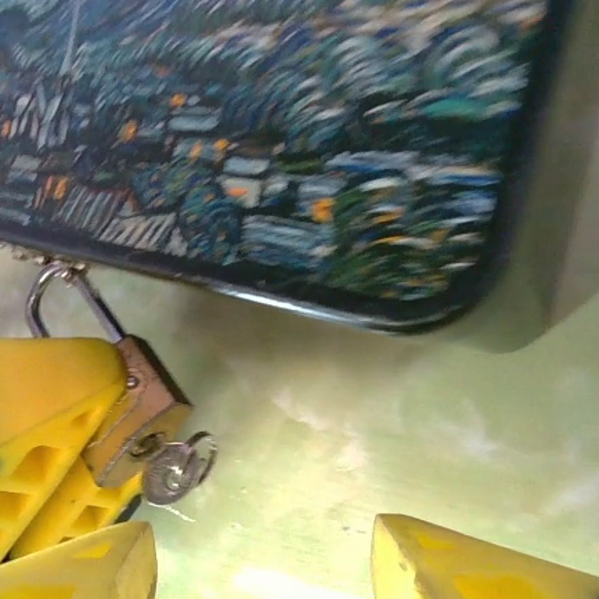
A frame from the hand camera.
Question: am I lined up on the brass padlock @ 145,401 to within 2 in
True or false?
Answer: True

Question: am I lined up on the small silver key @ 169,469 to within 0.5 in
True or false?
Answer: False

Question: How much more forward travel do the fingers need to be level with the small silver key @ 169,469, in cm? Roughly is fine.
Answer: 4 cm

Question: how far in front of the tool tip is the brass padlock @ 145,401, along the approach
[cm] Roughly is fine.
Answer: 4 cm

